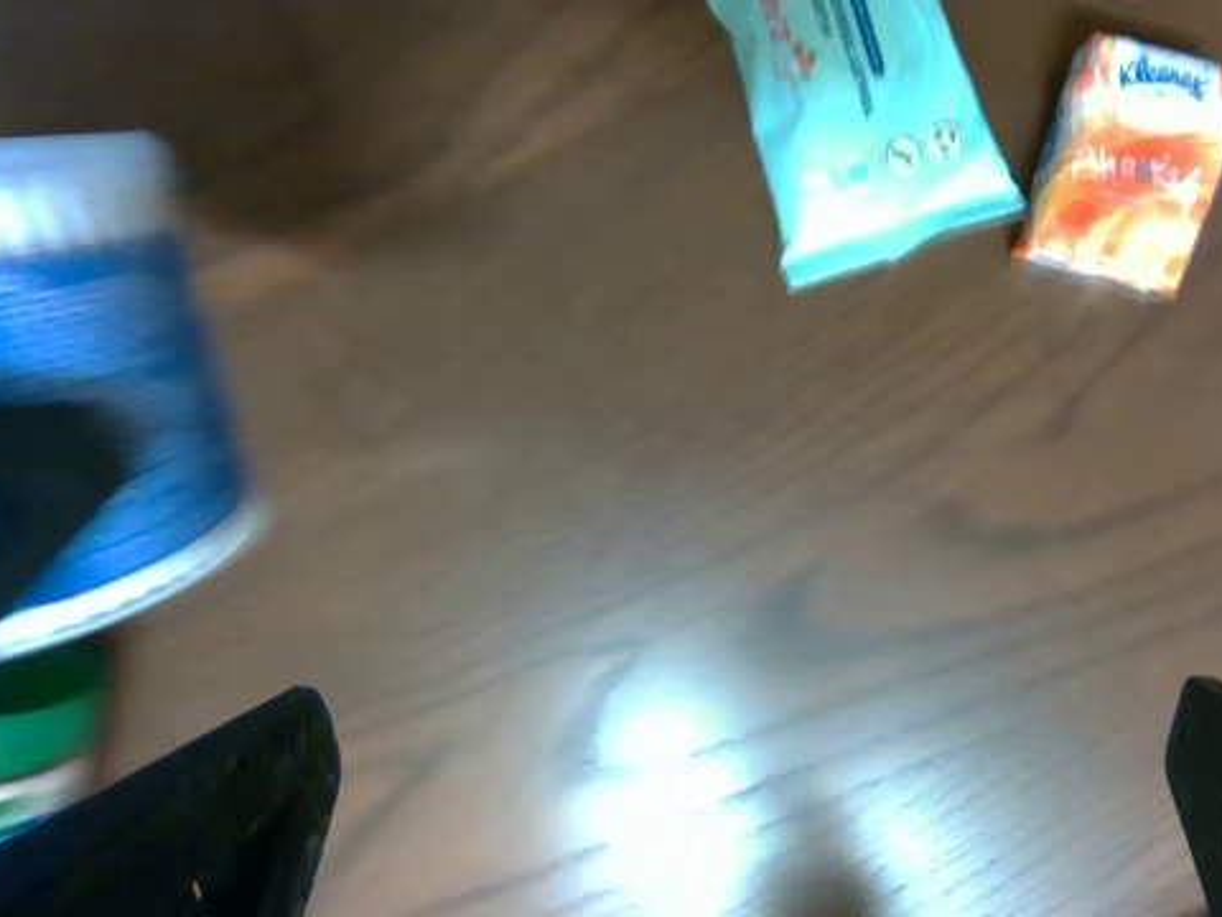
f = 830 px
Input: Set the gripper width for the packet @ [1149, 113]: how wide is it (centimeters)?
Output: 5.4 centimeters, roughly.
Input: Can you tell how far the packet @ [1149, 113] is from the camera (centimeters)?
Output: It's roughly 26.7 centimeters from the lens.
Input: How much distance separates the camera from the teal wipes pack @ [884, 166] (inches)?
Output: 10.8 inches or so.
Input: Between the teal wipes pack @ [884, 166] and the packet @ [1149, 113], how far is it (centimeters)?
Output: Roughly 8.7 centimeters in a straight line.
